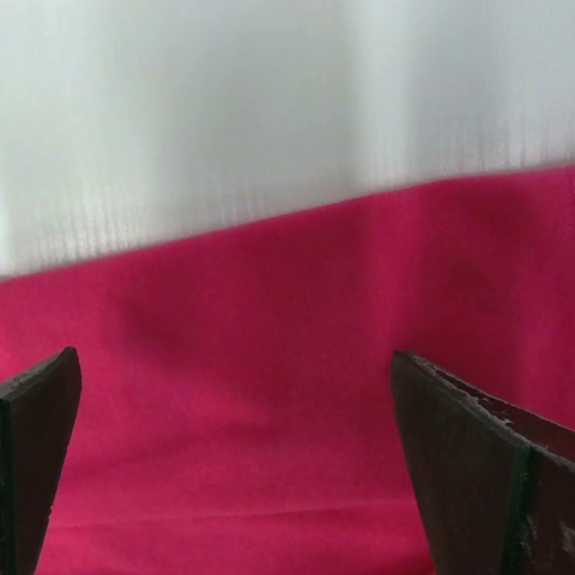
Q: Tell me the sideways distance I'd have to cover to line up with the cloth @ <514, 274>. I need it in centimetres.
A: 7.3 cm right or so.
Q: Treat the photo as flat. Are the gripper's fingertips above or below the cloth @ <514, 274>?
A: The gripper's fingertips appear below the cloth @ <514, 274> in the photo.
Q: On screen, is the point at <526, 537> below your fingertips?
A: Yes.
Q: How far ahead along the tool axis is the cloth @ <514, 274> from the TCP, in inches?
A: Roughly 0.3 in.
